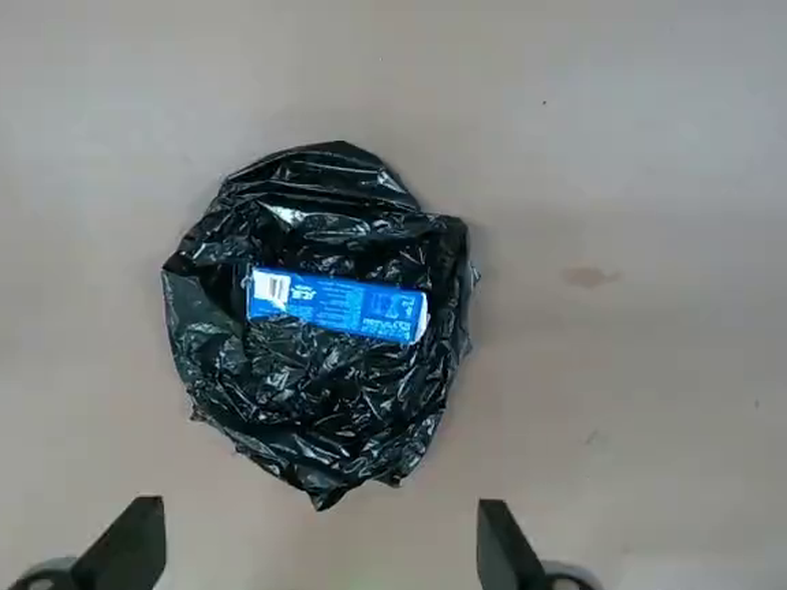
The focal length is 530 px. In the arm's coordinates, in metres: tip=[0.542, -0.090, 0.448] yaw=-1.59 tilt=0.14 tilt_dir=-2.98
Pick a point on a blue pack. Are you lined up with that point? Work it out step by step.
Blue pack: pixel (338, 303)
Going straight down, the gripper lands at: (339, 283)
Gap right in the image ≈ -0.003 m
Gap up in the image ≈ -0.021 m
Image right, in the arm's axes = (cos(yaw), sin(yaw)) = (cos(-1.59), sin(-1.59)) = (-0.019, -1.000)
Image up, in the arm's axes = (-sin(yaw), cos(yaw)) = (1.000, -0.019)
Move = gap right × image right + gap up × image up = -0.003 × (-0.019, -1.000) + (-0.021) × (1.000, -0.019) = (-0.021, 0.003) m
New position = tip + move = (0.542, -0.090) + (-0.021, 0.003) = (0.521, -0.087) m
Length of the move = √((-0.021)² + 0.003²) = 0.021 m
Lined up (within 0.02 m)? 0.021 ≥ 0.02, so no
